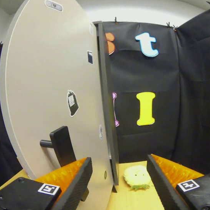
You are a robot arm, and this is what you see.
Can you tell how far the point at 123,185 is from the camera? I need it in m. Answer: 0.589
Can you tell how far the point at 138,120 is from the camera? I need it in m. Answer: 0.999
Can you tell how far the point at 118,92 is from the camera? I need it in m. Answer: 0.968
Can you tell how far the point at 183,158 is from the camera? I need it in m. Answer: 0.893
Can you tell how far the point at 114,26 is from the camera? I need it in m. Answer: 0.897
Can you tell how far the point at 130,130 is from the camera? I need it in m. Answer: 1.013
